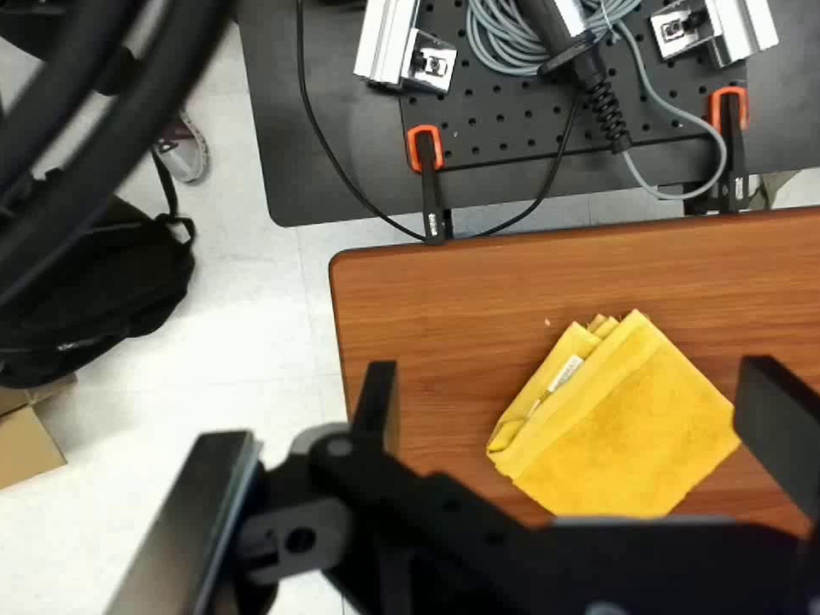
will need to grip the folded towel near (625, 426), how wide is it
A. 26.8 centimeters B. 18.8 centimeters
B.
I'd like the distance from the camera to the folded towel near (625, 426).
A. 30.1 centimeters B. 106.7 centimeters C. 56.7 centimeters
C.
